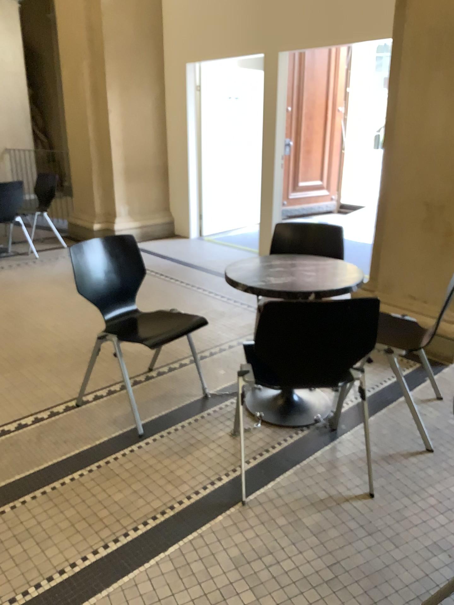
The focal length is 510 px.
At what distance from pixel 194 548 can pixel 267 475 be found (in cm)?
48

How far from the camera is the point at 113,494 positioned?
6.51 feet

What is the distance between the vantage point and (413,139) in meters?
3.04

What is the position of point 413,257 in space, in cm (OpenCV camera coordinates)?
(117, -27, 319)

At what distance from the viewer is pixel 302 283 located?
2.19 meters

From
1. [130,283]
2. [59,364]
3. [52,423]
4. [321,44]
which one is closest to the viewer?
[52,423]

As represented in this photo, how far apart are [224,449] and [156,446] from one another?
1.02 feet

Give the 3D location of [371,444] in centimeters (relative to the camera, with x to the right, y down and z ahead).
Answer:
(64, 65, 228)

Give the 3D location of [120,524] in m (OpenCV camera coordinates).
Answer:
(-0.39, 0.81, 1.83)

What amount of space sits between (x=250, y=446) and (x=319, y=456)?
0.30 m

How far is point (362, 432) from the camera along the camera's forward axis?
232cm

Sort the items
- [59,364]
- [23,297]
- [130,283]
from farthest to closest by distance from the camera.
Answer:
[23,297] → [59,364] → [130,283]

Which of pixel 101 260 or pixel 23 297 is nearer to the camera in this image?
pixel 101 260

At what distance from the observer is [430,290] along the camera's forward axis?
3.17 m

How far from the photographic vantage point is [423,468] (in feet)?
6.98

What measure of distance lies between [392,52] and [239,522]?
2872 mm

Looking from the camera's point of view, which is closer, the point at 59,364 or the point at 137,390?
the point at 137,390

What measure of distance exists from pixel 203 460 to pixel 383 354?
1.38m

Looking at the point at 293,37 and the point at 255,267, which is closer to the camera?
the point at 255,267

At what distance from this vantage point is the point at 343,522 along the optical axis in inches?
72.3

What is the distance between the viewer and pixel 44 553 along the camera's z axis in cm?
171

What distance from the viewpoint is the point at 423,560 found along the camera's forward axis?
1682mm

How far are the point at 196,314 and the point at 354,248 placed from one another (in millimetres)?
1249
